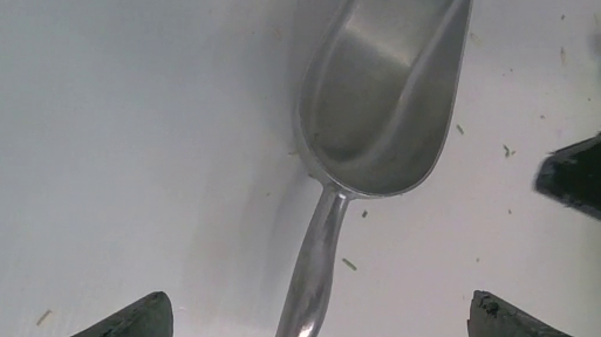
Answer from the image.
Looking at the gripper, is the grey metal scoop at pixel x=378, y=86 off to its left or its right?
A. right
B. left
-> A.
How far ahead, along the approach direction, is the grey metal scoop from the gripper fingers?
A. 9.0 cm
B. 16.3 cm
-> B.
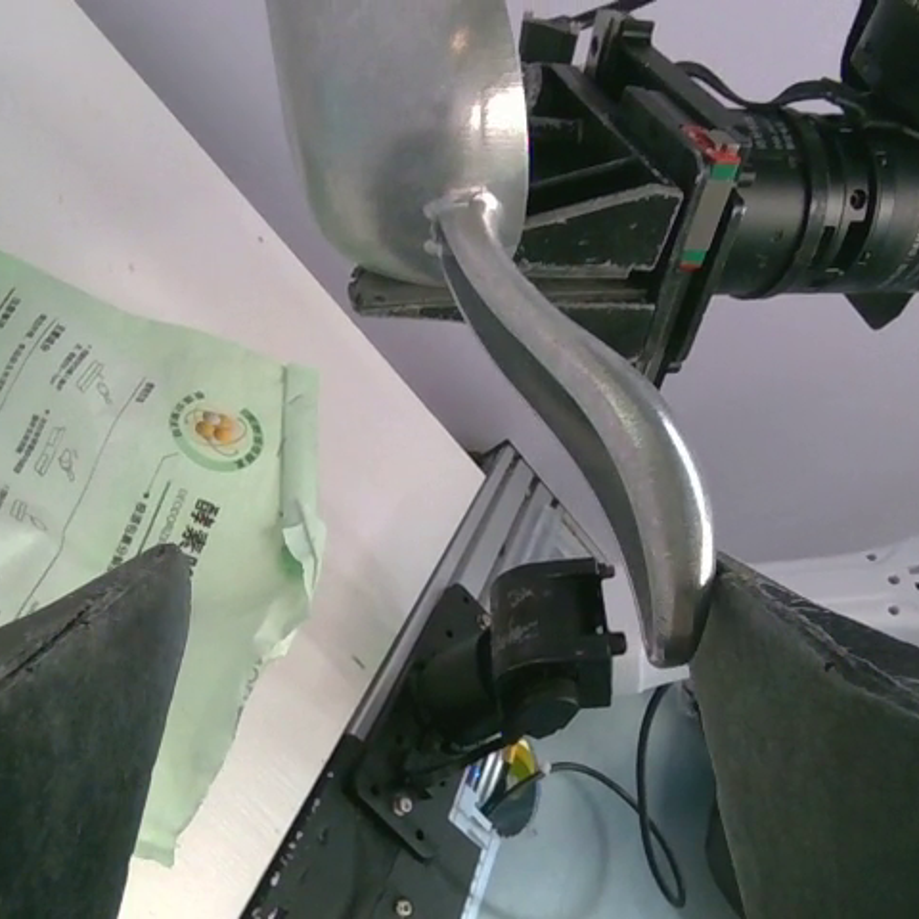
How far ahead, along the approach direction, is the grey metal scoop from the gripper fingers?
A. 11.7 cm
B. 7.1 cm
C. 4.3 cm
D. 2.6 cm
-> B.
